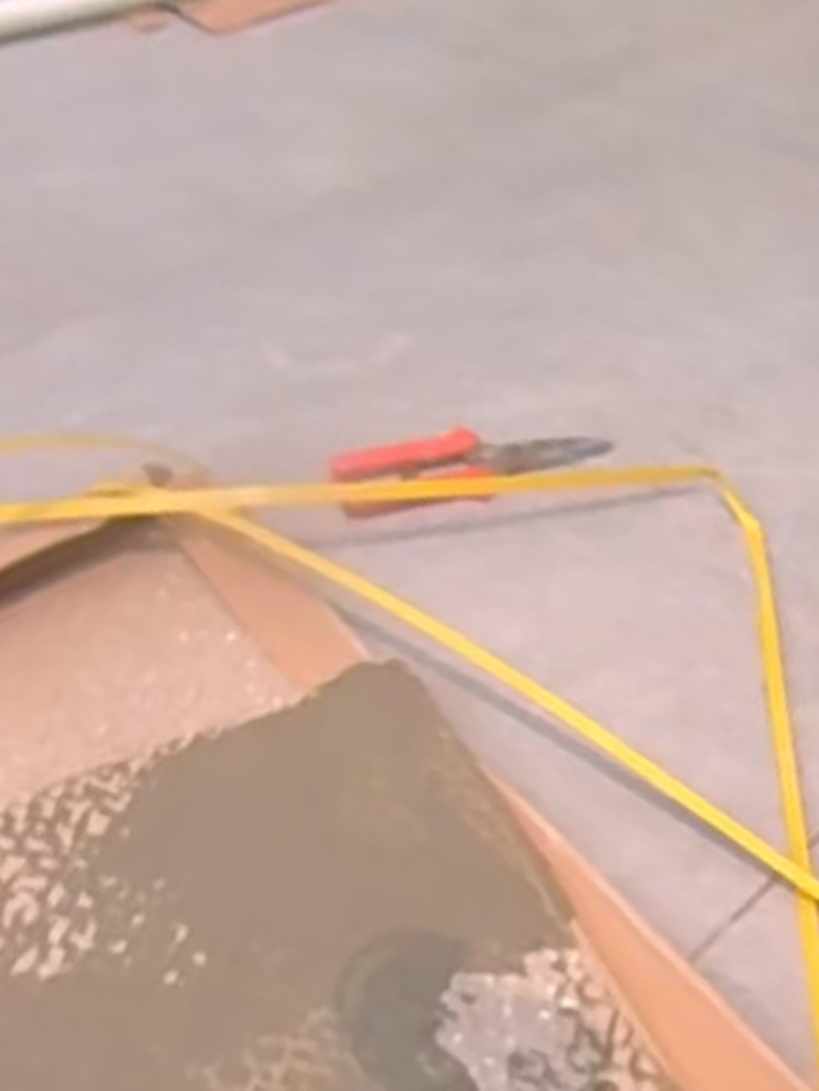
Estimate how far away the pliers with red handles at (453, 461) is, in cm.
85.7
